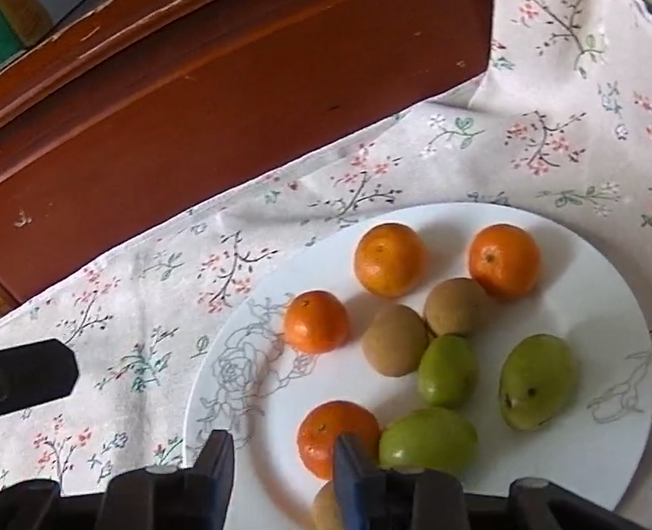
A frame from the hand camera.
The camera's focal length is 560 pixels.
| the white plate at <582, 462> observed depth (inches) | 7.0 |
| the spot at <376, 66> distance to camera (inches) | 13.5 |
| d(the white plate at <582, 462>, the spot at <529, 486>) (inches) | 4.3 |
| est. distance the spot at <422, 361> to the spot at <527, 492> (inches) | 5.3 |
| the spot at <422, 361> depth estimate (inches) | 8.7 |
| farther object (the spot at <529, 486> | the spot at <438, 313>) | spot at <438, 313> |
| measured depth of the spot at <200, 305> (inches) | 13.1 |
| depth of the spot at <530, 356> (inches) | 7.7 |
